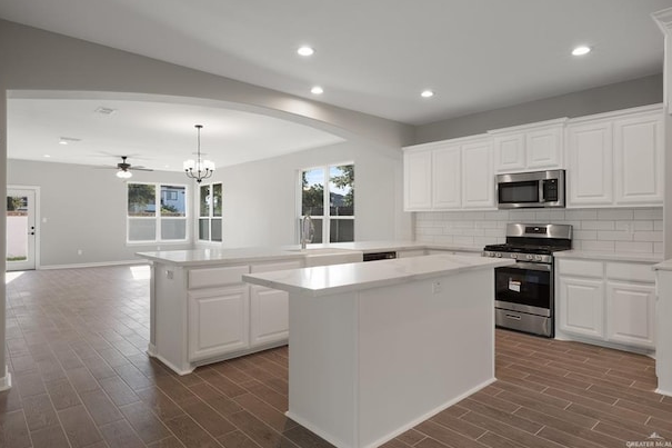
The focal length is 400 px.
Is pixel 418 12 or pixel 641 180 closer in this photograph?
pixel 418 12

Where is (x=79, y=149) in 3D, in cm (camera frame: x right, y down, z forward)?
(-515, -149, 802)

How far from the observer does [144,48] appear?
130 inches

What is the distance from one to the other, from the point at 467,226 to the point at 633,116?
2279 mm

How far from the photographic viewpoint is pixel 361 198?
7055 mm

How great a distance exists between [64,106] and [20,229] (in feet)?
20.1

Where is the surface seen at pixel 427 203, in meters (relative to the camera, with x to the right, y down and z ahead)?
(1.27, -0.28, 5.59)

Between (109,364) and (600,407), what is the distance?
12.3 feet

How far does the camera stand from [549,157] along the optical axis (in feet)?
14.2

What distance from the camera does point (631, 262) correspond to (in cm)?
361

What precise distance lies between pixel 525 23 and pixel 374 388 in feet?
8.92

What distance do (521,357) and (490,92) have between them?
2834mm

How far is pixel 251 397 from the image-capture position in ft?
9.22

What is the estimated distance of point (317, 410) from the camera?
234 cm

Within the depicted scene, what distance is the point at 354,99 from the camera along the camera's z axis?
15.5 ft

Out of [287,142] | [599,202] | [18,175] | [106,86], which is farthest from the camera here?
[18,175]

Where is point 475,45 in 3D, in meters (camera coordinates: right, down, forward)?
(1.14, -1.46, 3.27)

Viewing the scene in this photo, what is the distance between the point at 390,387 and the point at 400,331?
31 centimetres

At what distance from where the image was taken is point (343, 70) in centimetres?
382

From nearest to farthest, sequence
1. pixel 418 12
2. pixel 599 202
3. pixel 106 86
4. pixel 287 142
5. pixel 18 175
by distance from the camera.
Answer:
pixel 418 12 → pixel 106 86 → pixel 599 202 → pixel 287 142 → pixel 18 175

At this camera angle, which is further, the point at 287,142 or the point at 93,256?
the point at 93,256

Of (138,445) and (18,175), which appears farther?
(18,175)

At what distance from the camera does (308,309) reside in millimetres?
2378
